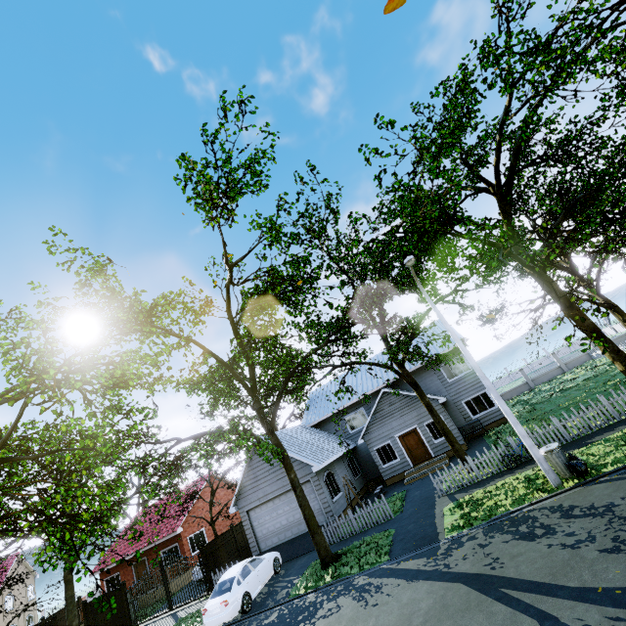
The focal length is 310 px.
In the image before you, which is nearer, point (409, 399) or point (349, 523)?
point (349, 523)

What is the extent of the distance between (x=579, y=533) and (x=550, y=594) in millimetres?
2159

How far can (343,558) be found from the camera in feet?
43.1

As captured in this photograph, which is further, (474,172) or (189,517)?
(189,517)

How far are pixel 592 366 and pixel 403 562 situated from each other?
85.5ft

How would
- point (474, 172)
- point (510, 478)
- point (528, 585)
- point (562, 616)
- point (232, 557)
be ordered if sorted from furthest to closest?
point (232, 557)
point (474, 172)
point (510, 478)
point (528, 585)
point (562, 616)

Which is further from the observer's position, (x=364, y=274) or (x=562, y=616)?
(x=364, y=274)

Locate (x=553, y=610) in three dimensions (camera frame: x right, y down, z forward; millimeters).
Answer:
(4477, 5553, 5836)

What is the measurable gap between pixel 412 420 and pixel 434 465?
3.05 meters

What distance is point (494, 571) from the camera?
775 centimetres

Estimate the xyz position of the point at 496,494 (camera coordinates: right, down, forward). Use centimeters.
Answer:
(694, 686, 1184)

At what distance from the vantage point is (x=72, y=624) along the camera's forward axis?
58.7 feet

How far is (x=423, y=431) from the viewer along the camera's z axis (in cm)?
2156

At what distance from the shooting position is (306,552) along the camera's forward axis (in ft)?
54.6

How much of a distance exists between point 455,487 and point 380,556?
16.0ft

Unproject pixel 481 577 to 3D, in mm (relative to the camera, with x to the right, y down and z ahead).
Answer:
(4190, 6571, 7773)

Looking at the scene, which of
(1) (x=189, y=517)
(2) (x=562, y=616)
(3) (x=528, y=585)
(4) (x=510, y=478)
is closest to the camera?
(2) (x=562, y=616)

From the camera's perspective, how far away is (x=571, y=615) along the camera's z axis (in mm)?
5551

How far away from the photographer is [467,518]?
36.6 ft

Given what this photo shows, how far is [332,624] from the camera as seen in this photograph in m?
9.10

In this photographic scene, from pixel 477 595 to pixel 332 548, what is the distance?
9965 mm

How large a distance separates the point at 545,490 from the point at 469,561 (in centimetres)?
397

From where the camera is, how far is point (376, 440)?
22.6 m
